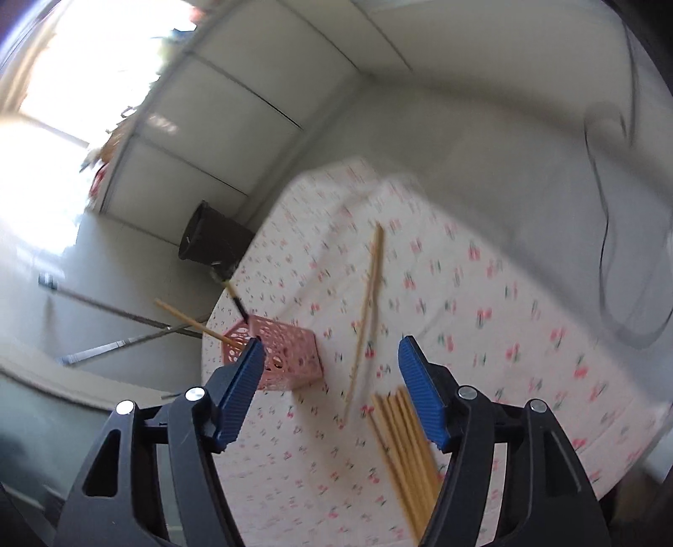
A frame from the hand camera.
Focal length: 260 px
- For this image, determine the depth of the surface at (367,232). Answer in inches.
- Roughly 13.2 inches from the viewpoint.
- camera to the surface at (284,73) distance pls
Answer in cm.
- Looks like 82.1 centimeters.
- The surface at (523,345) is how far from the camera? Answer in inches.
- It's about 6.7 inches away.
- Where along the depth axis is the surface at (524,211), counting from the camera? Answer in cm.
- About 41.7 centimeters.
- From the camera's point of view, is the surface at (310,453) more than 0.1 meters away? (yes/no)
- yes
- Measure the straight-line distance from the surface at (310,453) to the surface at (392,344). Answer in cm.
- It's about 18.0 centimeters.
